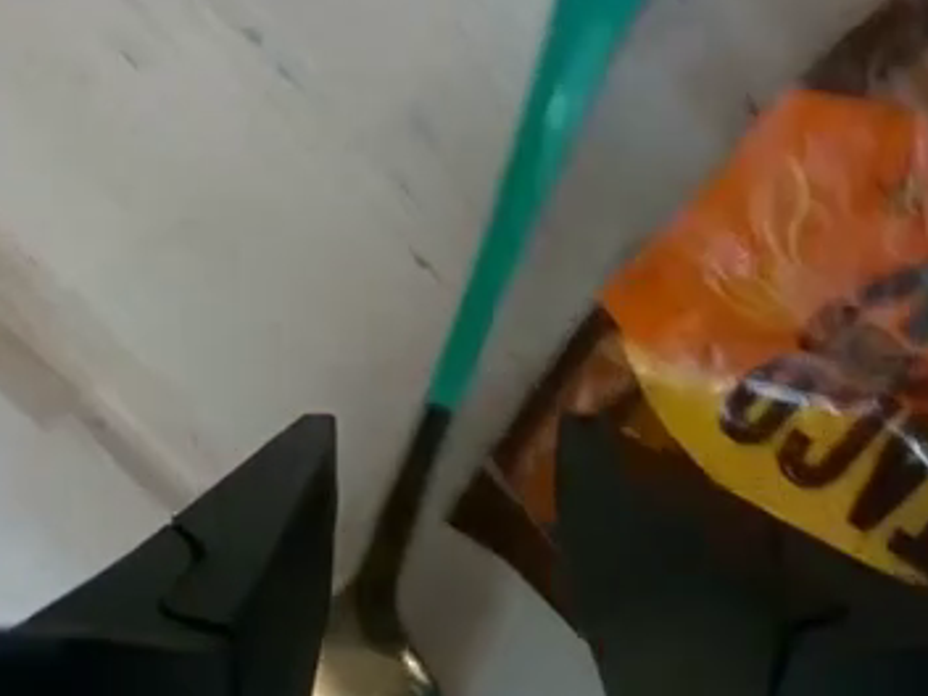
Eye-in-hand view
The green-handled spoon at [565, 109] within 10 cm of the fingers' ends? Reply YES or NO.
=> YES.
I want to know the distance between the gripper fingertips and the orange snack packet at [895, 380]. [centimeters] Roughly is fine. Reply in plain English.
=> The orange snack packet at [895, 380] sits 5 cm from the gripper's fingertips.
